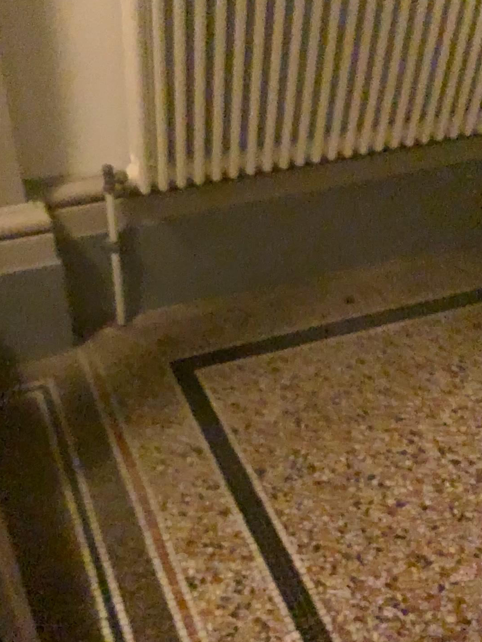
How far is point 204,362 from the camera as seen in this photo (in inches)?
76.0

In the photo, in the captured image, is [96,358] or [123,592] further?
[96,358]

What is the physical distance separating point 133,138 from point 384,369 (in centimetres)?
88

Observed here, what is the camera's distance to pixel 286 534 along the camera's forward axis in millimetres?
1534

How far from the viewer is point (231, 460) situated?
1681 mm

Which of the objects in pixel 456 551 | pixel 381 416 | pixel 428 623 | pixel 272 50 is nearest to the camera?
pixel 428 623

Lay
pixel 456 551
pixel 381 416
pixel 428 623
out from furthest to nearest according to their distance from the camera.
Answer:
pixel 381 416 > pixel 456 551 > pixel 428 623

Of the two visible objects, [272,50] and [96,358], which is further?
[96,358]

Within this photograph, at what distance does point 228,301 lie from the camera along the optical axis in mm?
2128

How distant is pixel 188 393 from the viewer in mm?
1842

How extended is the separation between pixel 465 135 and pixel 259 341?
32.3 inches

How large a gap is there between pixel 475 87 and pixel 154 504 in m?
1.36

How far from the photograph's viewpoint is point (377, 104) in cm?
188

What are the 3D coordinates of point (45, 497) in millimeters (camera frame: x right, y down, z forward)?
(-427, 387, 1566)

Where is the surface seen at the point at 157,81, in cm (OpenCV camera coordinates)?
(-18, -53, 161)

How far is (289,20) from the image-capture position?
64.7 inches

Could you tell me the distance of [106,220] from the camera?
1841mm

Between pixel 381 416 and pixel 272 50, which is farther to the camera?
pixel 381 416

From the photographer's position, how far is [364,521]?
1.57 m

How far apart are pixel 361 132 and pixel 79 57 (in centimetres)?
73

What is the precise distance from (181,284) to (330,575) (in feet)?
3.03

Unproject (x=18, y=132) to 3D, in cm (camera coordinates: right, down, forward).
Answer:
(-51, -43, 166)

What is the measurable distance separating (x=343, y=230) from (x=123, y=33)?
88 centimetres
